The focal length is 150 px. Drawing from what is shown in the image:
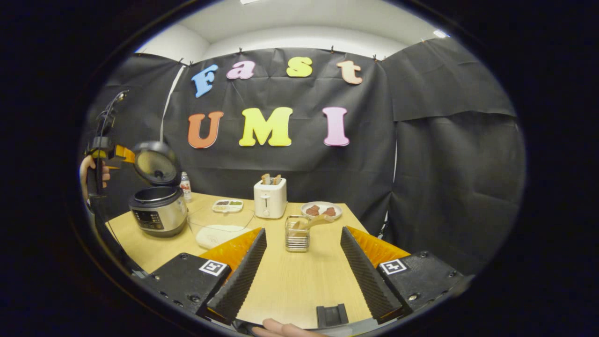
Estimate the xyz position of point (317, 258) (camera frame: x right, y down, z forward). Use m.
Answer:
(0.049, 0.287, 0.373)

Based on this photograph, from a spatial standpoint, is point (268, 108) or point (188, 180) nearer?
point (188, 180)

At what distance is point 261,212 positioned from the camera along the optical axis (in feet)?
2.079

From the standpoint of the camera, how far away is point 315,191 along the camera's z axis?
0.965 meters

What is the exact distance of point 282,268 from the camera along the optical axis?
320mm

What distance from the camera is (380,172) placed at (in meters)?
0.945

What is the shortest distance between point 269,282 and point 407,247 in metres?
0.954

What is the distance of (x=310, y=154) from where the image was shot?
0.943 metres

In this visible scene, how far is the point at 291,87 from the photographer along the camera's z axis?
0.937 metres

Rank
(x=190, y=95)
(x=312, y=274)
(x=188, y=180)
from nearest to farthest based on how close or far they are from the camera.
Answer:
(x=312, y=274), (x=188, y=180), (x=190, y=95)

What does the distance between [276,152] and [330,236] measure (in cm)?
66.2

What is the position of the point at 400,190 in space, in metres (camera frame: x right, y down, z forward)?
(0.688, 0.144, 0.877)

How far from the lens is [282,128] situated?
95.0 centimetres

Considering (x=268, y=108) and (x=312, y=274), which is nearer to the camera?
(x=312, y=274)

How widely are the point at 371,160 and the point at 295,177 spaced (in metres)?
0.528

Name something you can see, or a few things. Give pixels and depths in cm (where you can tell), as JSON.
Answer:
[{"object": "wire chopstick holder", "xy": [297, 240]}, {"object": "wooden spoon", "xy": [312, 221], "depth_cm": 39.7}, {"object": "rice cooker", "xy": [157, 210]}, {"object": "toaster", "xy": [270, 197], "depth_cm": 62.5}, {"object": "bare tabletop", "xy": [300, 286], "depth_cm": 25.1}, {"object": "small bottle", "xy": [186, 186], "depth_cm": 66.2}]

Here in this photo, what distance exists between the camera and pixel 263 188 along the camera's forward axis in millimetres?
622

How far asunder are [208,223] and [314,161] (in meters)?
0.716
